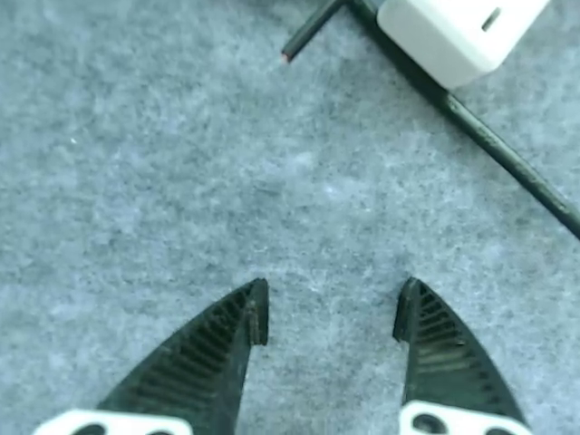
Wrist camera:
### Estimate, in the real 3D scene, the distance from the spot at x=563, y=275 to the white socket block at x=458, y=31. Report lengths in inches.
3.9

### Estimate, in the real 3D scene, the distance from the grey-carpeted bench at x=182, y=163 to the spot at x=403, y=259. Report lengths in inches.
3.4

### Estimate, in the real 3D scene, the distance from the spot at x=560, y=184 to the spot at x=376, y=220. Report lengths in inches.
2.6

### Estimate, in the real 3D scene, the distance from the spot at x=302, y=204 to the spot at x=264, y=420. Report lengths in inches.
3.2

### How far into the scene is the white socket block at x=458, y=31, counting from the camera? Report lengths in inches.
4.5

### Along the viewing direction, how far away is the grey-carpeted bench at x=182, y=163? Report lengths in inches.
5.7

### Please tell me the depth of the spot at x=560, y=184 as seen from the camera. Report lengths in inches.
5.8

